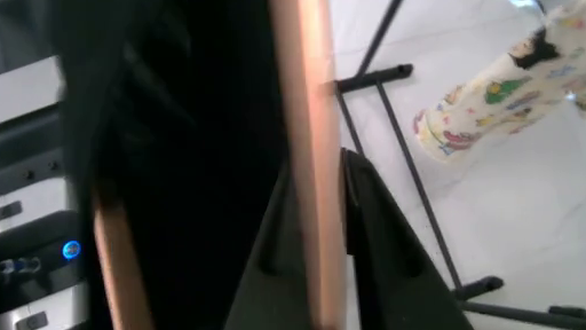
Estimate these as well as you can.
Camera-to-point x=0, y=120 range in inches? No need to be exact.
14
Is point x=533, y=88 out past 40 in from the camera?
No
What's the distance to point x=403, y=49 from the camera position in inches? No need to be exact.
51
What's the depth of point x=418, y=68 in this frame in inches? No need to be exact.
50
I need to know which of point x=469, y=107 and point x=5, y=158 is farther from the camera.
point x=469, y=107
